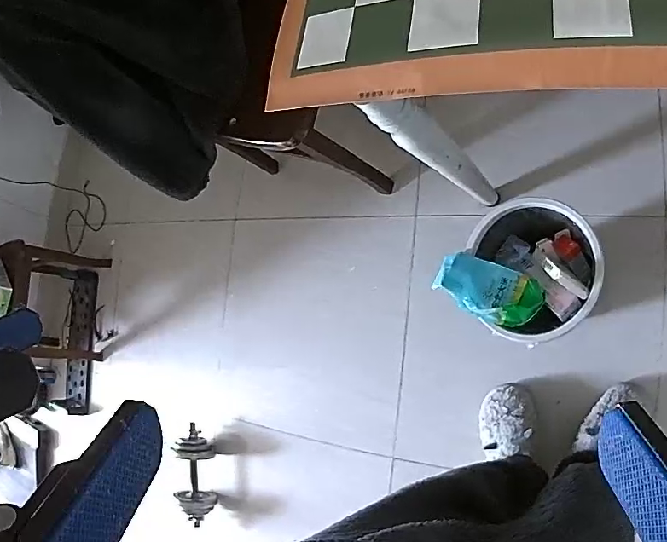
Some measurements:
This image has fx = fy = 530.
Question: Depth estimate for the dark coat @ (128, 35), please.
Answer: 0.910 meters.

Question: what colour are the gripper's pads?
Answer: Blue

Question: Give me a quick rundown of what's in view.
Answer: Looking down at a light tiled floor, with a checkered table edge at the top and a round bin full of rubbish near the table leg. A dumbbell stands on the floor, with wooden furniture and a loose cable off to the left. Someone in fuzzy slippers is standing at the bottom right, and dark fabric hangs over a wooden chair at the top left.

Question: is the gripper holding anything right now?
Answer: No, the jaws are open and empty

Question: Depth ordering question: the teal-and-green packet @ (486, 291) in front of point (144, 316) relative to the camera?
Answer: Yes.

